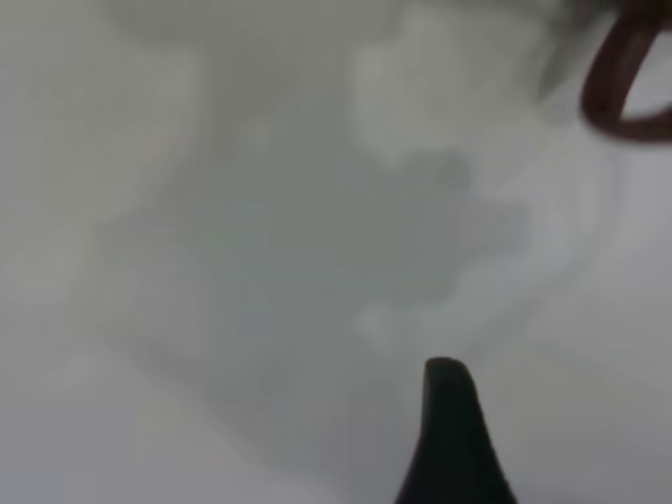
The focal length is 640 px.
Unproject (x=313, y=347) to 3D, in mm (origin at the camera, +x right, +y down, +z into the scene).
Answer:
(-12, 37, 269)

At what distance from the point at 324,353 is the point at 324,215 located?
0.198ft

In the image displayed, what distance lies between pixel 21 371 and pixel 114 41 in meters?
0.133

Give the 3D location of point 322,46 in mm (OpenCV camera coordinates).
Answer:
(-7, -76, 229)

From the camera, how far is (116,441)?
27.2 centimetres

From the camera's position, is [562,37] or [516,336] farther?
[516,336]

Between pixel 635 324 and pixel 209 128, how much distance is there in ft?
0.653

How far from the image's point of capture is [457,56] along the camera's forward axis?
235 mm

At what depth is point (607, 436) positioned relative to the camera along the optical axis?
30.5 cm

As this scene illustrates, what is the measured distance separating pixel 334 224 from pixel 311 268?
0.067ft

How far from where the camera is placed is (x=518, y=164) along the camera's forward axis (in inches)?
9.92

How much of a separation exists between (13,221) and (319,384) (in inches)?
5.32

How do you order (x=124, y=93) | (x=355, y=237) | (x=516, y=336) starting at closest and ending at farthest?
(x=124, y=93), (x=355, y=237), (x=516, y=336)

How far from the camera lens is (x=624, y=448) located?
30.9 centimetres

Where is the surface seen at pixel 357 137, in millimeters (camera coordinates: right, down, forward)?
(5, -46, 241)

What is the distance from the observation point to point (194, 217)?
24.4 centimetres

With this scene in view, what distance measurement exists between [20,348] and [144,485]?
8.0 cm

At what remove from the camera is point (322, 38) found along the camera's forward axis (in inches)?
8.97

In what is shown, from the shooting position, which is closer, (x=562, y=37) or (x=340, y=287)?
(x=562, y=37)

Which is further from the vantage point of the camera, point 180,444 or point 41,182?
point 180,444

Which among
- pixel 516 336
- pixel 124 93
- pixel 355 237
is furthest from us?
pixel 516 336

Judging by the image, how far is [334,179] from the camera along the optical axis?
24.5 centimetres

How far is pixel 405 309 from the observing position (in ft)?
0.880
